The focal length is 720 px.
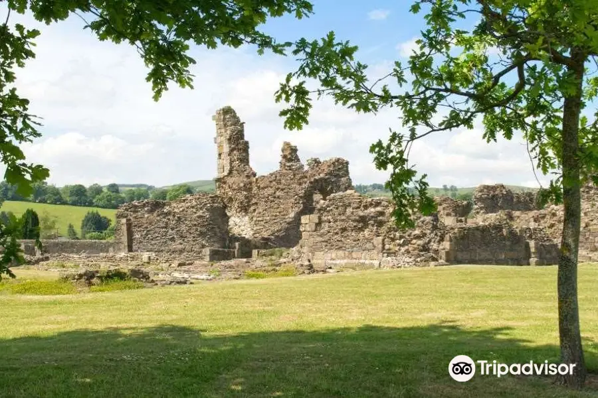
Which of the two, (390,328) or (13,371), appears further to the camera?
(390,328)

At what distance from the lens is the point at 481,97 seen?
8.83m

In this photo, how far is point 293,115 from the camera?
9352 millimetres

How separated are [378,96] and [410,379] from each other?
11.5 feet

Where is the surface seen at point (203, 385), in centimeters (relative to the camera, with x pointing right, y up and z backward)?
(-114, -224, -862)

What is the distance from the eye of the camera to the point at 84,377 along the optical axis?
8.75 m

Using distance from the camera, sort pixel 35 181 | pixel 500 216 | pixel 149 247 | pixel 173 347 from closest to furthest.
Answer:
1. pixel 35 181
2. pixel 173 347
3. pixel 500 216
4. pixel 149 247

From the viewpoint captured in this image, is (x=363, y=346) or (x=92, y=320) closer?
(x=363, y=346)

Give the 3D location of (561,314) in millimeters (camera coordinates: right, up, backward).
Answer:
(3099, -1363, -8516)

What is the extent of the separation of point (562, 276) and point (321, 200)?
20.9 m

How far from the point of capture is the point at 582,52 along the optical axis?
7.98 meters

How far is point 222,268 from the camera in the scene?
27094 mm

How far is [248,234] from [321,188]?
4.95 m

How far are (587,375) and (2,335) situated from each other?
30.5 ft

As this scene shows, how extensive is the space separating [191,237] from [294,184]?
6015mm

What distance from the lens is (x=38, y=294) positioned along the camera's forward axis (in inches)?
762

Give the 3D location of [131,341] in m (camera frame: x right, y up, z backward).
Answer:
(-2.59, -2.21, -11.10)

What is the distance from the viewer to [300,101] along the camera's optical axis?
928 cm

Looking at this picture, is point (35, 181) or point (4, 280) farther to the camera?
point (4, 280)

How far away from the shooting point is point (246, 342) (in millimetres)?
11039

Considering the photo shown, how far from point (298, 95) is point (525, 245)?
20694mm

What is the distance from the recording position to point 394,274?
71.8 feet

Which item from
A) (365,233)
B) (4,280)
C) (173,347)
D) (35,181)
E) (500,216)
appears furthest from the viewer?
(500,216)
